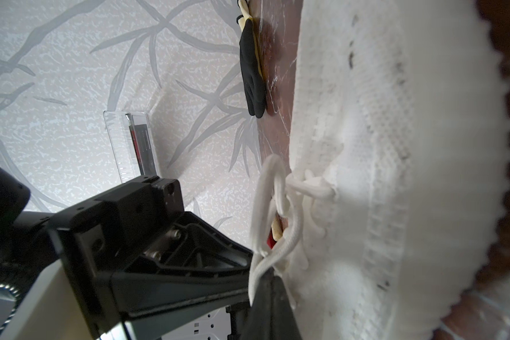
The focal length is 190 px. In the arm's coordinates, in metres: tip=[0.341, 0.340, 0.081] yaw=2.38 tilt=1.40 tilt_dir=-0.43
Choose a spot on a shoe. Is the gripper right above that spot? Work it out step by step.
Shoe: at (387, 149)
Going straight down, the gripper lands at: (300, 277)
Gap right in the image ≈ -0.010 m (measured in the arm's xy plane; from this camera angle, the point appears right of the landing spot)
Gap up in the image ≈ 0.065 m
Image right, in the arm's axes = (cos(yaw), sin(yaw)) = (cos(2.38), sin(2.38)) = (-0.724, 0.690)
Image up, in the arm's axes = (-sin(yaw), cos(yaw)) = (-0.690, -0.724)
Move = gap right × image right + gap up × image up = -0.010 × (-0.724, 0.690) + 0.065 × (-0.690, -0.724) = (-0.038, -0.054) m
Target = tip + move = (0.341, 0.340) + (-0.038, -0.054) = (0.303, 0.286) m
Distance to move = √((-0.038)² + (-0.054)²) = 0.066 m
Lined up (within 0.02 m)? 0.066 ≥ 0.02, so no
